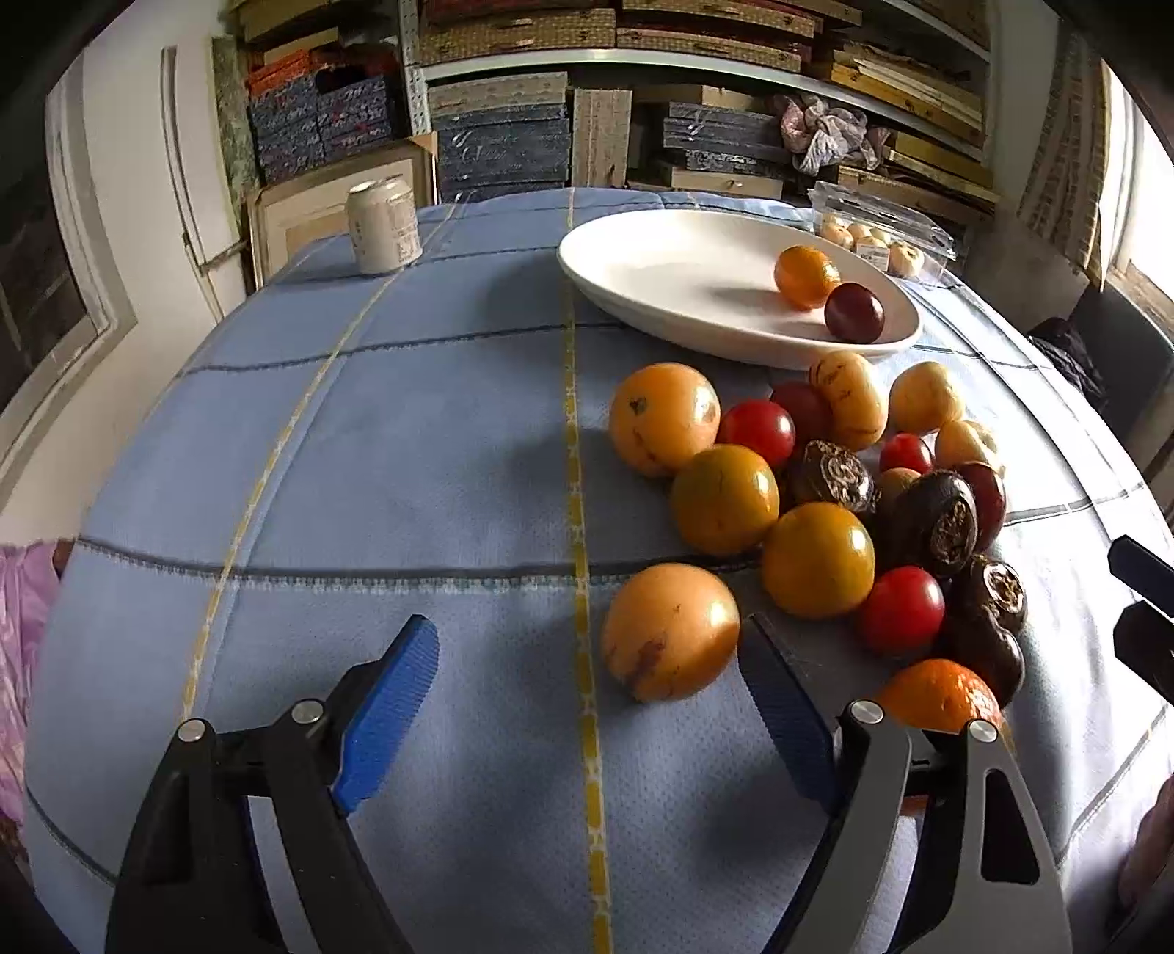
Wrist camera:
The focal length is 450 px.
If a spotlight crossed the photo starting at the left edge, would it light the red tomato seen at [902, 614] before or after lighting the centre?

After.

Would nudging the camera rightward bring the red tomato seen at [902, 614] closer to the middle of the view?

Yes.

